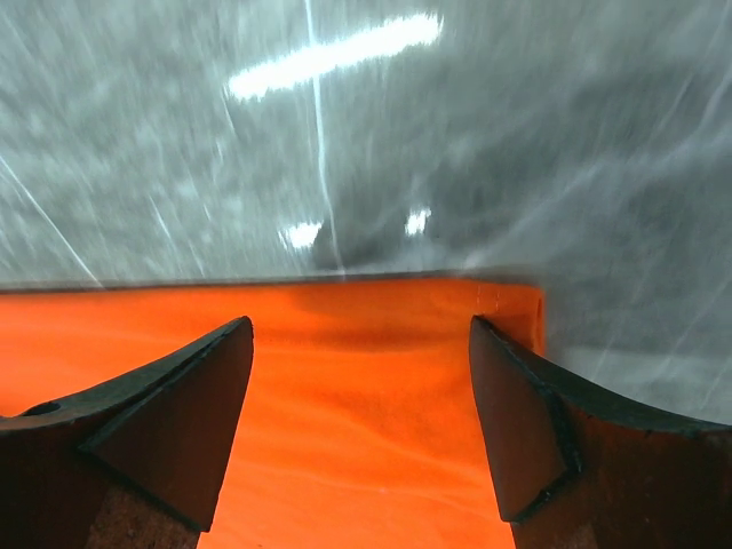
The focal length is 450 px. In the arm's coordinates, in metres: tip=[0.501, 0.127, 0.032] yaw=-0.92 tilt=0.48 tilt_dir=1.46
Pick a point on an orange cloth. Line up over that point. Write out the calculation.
Orange cloth: at (359, 452)
Where the gripper would land: (373, 306)
Error right in the picture ≈ -0.007 m
Error up in the picture ≈ -0.084 m
Picture right, in the arm's axes = (cos(yaw), sin(yaw)) = (cos(-0.92), sin(-0.92)) = (0.606, -0.796)
Picture up, in the arm's axes = (-sin(yaw), cos(yaw)) = (0.796, 0.606)
Move = error right × picture right + error up × picture up = -0.007 × (0.606, -0.796) + (-0.084) × (0.796, 0.606) = (-0.071, -0.045) m
Goal = tip + move = (0.501, 0.127) + (-0.071, -0.045) = (0.430, 0.082) m
Length of the move = √((-0.071)² + (-0.045)²) = 0.084 m
Lined up before moving (within 0.02 m)? 0.084 ≥ 0.02, so no
